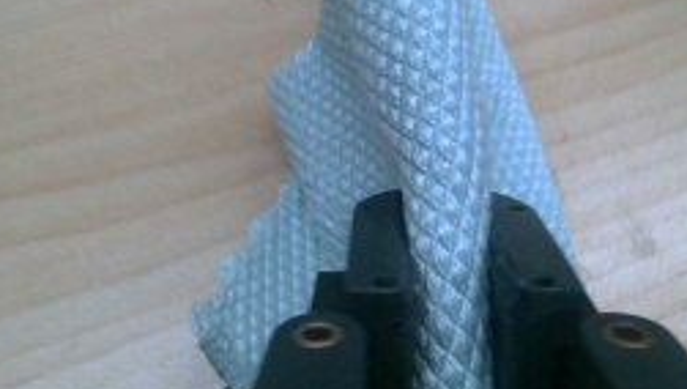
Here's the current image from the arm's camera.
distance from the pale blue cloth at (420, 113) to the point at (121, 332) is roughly 8 centimeters
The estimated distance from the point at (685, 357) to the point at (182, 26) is 14 centimeters.
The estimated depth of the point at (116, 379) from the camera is 12 centimeters.
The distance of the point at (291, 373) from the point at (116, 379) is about 7 centimeters.
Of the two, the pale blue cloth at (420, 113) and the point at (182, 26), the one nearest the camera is the pale blue cloth at (420, 113).
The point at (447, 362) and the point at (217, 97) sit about 10 centimeters from each other.
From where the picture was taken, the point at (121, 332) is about 13 centimeters away.
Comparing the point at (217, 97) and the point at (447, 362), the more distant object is the point at (217, 97).
